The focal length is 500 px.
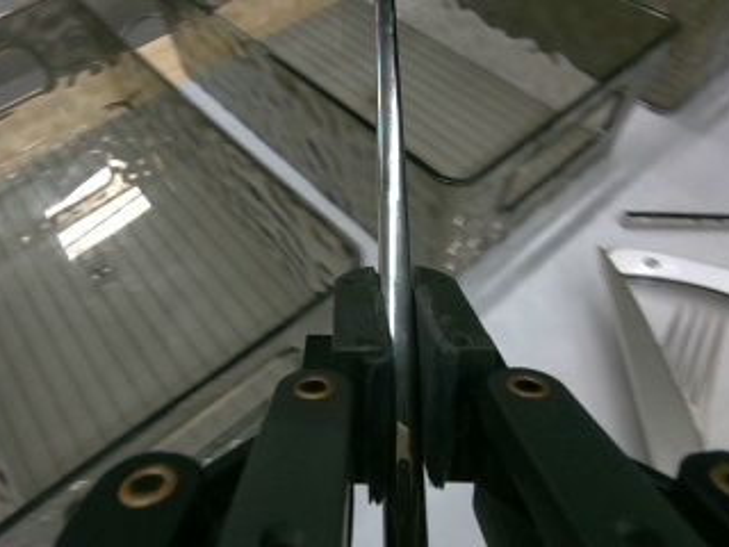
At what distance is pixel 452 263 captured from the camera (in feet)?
0.75

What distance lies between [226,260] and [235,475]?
20.1 centimetres

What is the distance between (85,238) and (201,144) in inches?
3.57

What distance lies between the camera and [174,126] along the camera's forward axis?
26.2cm

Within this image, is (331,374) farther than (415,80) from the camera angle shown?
No

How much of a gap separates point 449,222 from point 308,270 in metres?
0.07

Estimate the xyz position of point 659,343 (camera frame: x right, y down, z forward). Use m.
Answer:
(0.133, 0.031, 0.226)

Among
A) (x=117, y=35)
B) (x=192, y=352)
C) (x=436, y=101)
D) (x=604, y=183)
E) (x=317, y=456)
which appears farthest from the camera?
(x=436, y=101)

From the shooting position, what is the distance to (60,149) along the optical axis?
1.010ft

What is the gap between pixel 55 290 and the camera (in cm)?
25.0

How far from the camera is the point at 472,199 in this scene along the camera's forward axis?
195mm

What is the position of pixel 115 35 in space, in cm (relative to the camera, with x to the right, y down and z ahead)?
(-13.2, -12.6, 25.5)

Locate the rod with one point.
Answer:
[390,172]

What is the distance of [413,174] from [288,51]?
21.6 centimetres

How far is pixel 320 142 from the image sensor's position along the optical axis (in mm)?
244

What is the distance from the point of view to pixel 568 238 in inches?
10.20

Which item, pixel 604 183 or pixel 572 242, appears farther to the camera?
pixel 604 183

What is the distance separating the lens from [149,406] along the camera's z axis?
21.5 centimetres
